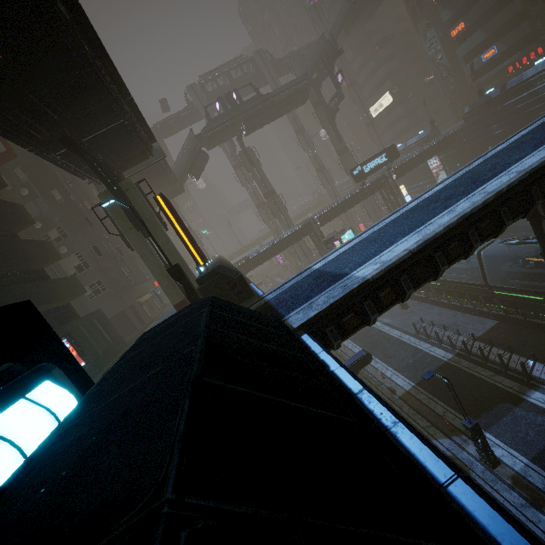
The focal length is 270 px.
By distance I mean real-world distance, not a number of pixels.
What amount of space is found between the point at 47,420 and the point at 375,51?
8123 cm

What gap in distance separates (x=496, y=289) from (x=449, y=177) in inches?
514

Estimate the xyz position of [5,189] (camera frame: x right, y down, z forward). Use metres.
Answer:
(-24.11, -7.50, 24.61)

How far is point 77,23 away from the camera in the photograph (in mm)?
9609

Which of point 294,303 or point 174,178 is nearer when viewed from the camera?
point 294,303

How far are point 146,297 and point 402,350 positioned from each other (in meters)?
28.3

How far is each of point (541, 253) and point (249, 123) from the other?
127 ft

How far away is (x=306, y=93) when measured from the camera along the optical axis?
4191 centimetres

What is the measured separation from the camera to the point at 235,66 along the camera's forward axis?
56000 mm

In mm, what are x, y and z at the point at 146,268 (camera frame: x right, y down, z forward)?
(-16445, -498, 35438)

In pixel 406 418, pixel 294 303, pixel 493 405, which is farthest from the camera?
pixel 406 418

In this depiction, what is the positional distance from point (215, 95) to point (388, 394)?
60.8m

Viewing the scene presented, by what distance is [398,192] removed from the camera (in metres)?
41.1

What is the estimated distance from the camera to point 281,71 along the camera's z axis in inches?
2352

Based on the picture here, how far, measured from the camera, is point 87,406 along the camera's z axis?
191 cm

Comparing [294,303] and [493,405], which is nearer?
[294,303]

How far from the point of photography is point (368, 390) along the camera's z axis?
12.2 feet

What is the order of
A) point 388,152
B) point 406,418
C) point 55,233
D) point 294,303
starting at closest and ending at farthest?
point 294,303, point 406,418, point 55,233, point 388,152

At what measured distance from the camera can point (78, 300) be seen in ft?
85.0

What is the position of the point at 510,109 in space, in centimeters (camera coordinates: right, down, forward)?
(2989, -2048, 3422)

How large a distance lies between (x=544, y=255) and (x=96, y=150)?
2412 cm

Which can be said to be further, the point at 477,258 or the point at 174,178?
the point at 174,178

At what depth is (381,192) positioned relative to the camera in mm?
43250
